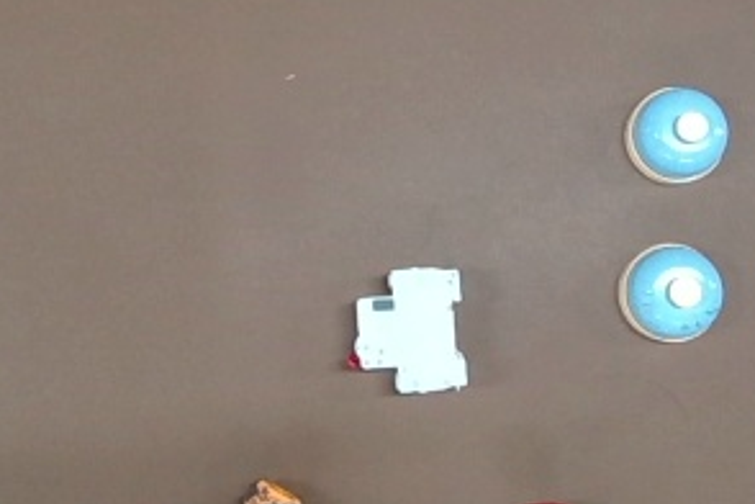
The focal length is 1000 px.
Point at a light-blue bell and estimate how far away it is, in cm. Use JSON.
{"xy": [676, 127], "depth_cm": 64.9}
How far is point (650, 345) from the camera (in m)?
0.652
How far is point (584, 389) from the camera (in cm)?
65.0
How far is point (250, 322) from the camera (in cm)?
66.4
